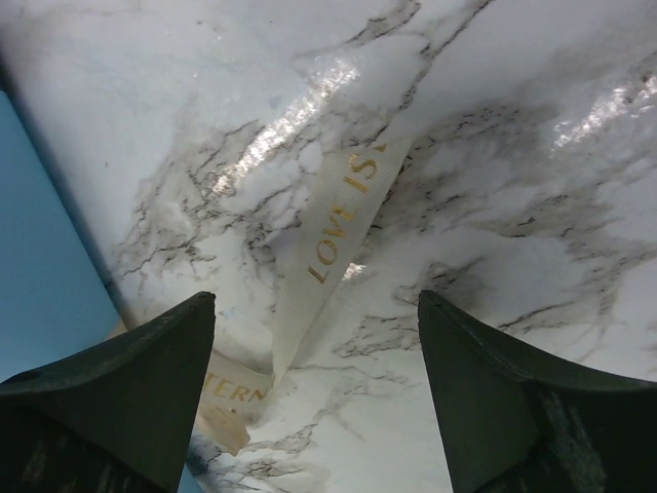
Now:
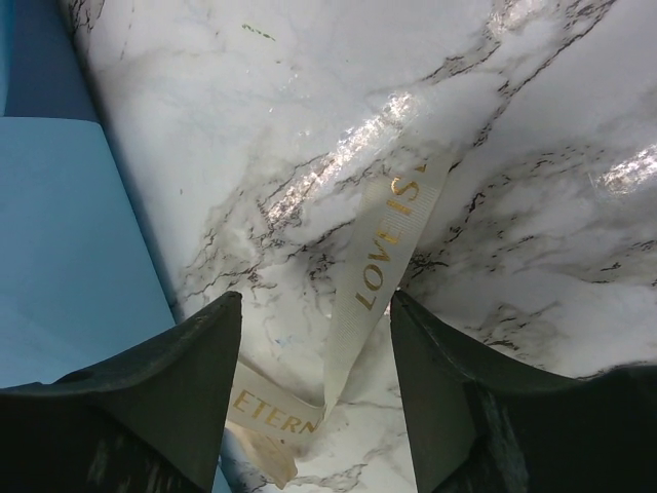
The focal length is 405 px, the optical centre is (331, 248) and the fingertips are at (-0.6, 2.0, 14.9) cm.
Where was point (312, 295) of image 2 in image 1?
[252, 265]
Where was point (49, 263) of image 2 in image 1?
out of view
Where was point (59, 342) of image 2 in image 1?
out of view
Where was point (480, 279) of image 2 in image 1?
[412, 240]
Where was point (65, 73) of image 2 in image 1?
out of view
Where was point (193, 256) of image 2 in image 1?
[126, 232]
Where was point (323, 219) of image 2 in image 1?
[258, 187]
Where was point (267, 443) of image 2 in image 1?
[217, 413]
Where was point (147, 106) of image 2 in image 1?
[57, 71]
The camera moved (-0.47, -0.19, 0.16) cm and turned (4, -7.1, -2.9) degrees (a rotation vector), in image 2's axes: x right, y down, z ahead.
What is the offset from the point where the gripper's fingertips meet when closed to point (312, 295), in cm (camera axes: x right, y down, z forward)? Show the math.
Match in image 1: (252, 265)
Lens distortion: small
With the camera's turn undone = (252, 265) rotated by (-4, 7.1, 2.9) degrees = (301, 290)
Parallax in x = 301 − 312 = -11 px
Pixels from centre = 301 − 331 = -30 px
Depth = (focal length × move right − pixels from centre × move ahead) / parallax = (405 × (-0.47) − (-30) × 0.16) / (-11) = (-190.35 − (-4.8)) / (-11) = -185.55 / (-11) = 16.9 cm
Right of the camera = (x − centre x) × depth / focal length = (312 − 331) × 16.9 / 405 = -0.8 cm
Down from the camera = (y − centre y) × depth / focal length = (295 − 248) × 16.9 / 405 = 2.0 cm
From the fingertips = (right, down, depth) − fingertips = (-0.8, 2.0, 16.9) − (-0.6, 2.0, 14.9) = (-0.2, 0.0, 2.0) cm
Is that point where the fingertips would close? maybe
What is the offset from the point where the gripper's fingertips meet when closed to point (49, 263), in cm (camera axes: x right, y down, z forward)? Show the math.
Match in image 1: out of view, so can't triangulate
Depth ≈ 15.8 cm
Right of the camera ≈ -11.2 cm
Down from the camera ≈ 0.6 cm
From the fingertips = (right, down, depth) − fingertips = (-11.2, 0.6, 15.8) − (-0.6, 2.0, 14.9) = (-10.6, -1.4, 0.9) cm
Is that point where the fingertips would close? no
